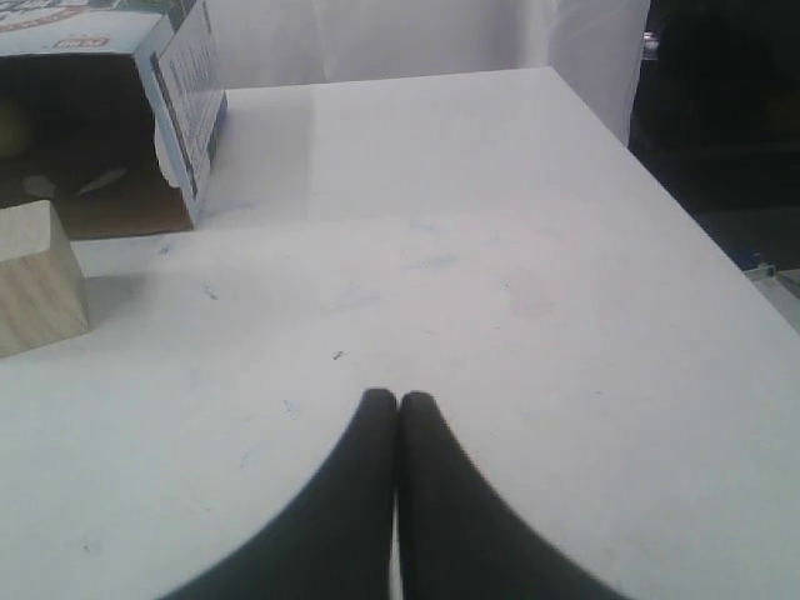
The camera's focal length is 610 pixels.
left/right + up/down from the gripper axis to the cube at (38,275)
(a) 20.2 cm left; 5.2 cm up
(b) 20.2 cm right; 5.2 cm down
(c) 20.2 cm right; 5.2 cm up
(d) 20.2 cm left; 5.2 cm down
d
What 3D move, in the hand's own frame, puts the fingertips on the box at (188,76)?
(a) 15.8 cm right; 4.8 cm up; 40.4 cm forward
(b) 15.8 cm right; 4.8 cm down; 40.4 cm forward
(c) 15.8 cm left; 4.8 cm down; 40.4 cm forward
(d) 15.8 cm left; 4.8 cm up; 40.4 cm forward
d
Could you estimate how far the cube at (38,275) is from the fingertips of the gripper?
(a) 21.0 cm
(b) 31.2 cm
b
